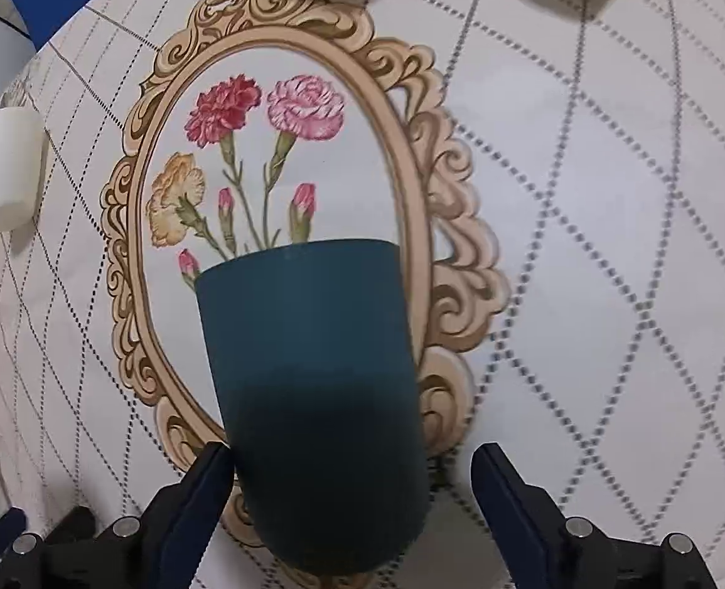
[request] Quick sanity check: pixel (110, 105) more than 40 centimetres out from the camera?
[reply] No
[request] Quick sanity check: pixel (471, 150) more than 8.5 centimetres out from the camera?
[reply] Yes
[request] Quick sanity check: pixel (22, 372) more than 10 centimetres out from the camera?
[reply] Yes
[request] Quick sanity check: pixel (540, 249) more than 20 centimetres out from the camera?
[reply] No
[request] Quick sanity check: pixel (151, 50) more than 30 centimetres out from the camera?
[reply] No
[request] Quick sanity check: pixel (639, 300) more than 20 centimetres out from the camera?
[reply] No
